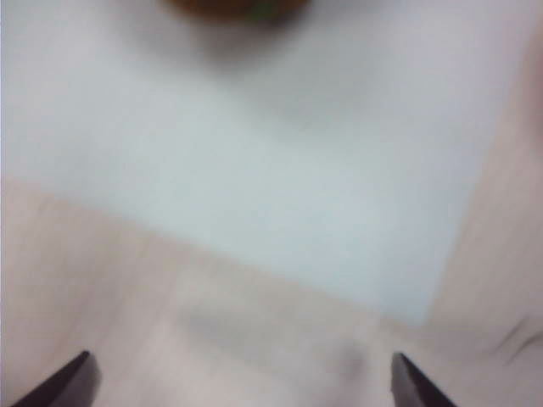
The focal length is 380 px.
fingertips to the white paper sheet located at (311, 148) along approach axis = 4.4cm
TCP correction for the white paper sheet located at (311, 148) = 1.9cm right, 3.8cm up
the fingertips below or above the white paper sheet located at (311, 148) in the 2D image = below
